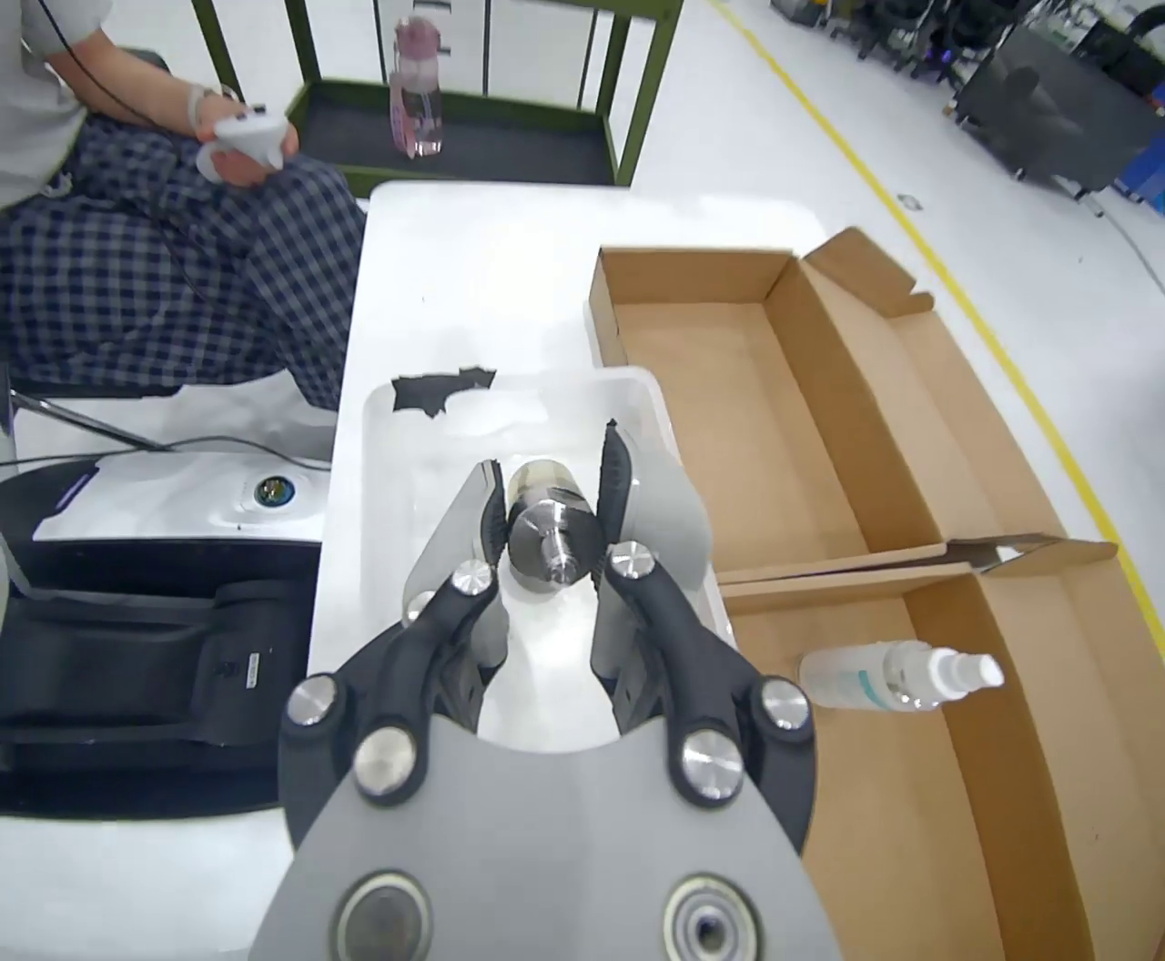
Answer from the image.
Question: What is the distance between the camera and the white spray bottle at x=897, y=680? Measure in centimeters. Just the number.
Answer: 22.8

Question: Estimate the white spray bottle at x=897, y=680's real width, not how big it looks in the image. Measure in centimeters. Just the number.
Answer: 3.9

